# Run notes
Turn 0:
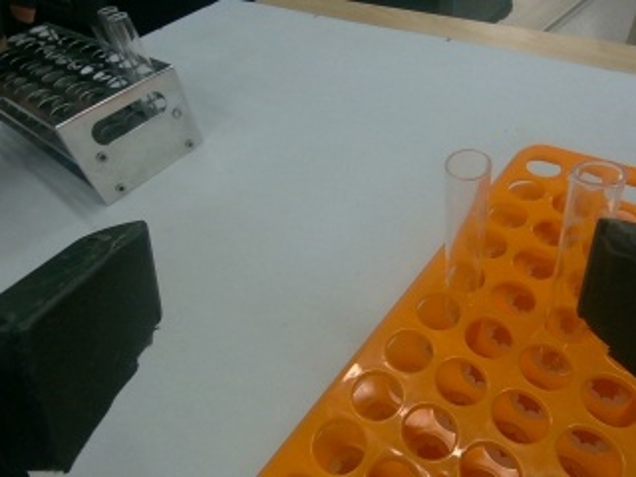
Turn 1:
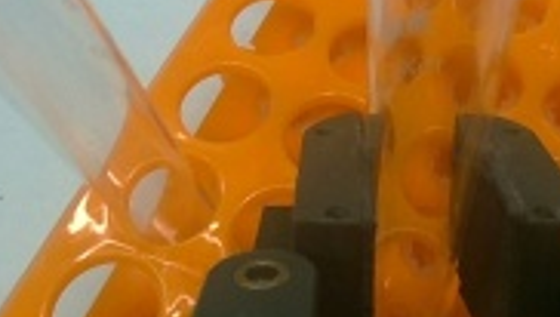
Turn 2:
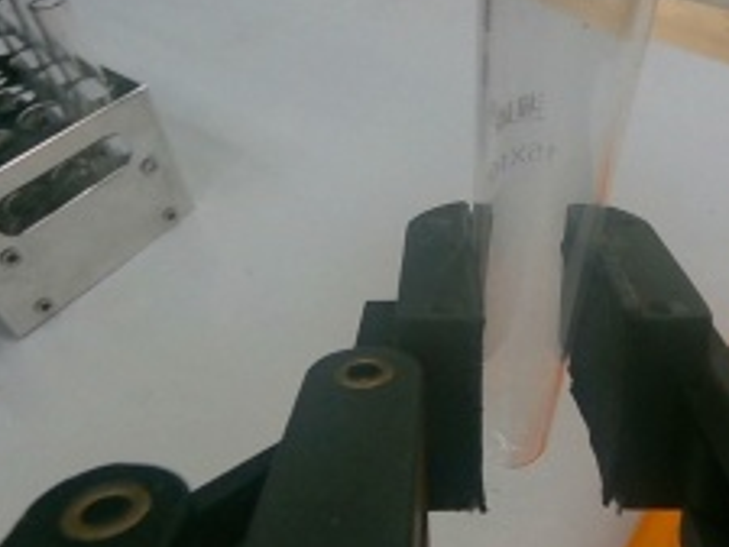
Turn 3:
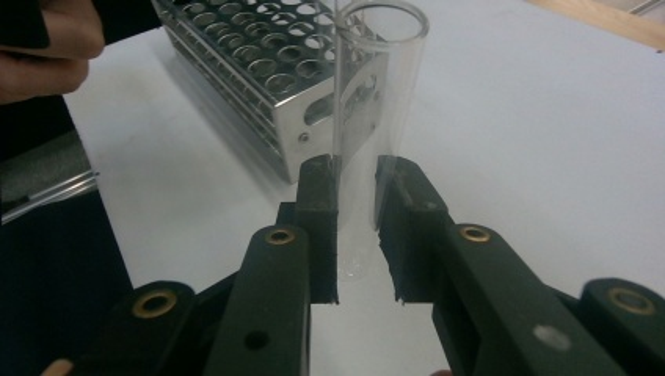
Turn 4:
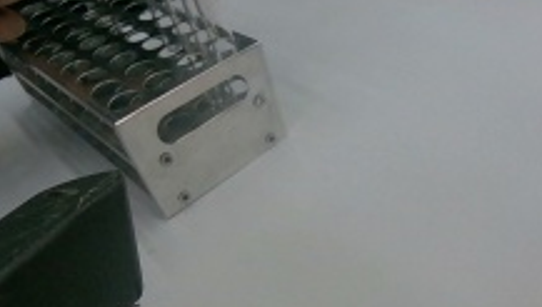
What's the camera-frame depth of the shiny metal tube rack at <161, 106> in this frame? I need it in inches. Around 13 inches.
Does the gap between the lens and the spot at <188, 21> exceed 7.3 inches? Yes.
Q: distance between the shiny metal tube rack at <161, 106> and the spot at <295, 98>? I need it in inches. Around 5 inches.
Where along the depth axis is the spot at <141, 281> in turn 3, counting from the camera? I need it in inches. Around 9 inches.
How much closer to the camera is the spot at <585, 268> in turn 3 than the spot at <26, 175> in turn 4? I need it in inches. 9 inches.
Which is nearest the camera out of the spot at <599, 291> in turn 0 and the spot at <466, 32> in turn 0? The spot at <599, 291> in turn 0.
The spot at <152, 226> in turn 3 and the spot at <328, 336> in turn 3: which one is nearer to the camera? The spot at <328, 336> in turn 3.
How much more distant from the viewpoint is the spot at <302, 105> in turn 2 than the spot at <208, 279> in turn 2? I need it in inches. Around 3 inches.
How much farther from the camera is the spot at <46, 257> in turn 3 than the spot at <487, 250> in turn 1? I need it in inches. 7 inches.
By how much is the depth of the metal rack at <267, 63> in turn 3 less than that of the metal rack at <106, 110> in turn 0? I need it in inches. 4 inches.
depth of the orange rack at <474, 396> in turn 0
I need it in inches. Around 6 inches.
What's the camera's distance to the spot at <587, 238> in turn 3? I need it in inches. Around 8 inches.
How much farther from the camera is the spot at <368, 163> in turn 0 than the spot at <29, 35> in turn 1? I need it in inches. 10 inches.
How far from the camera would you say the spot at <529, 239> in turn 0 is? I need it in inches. Around 8 inches.
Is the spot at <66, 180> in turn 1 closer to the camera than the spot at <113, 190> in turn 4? No.
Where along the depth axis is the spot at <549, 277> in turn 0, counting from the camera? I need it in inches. Around 7 inches.
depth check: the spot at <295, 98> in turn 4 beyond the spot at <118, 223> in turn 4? Yes.
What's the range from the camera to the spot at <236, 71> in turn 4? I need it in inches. Around 13 inches.
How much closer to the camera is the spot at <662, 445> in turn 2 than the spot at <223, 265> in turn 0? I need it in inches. 8 inches.
